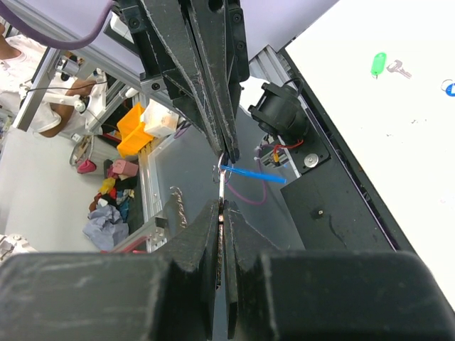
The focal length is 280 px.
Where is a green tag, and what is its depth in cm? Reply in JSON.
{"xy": [378, 65], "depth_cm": 53.7}
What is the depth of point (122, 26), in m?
0.477
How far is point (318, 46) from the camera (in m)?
0.646
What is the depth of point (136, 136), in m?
0.965
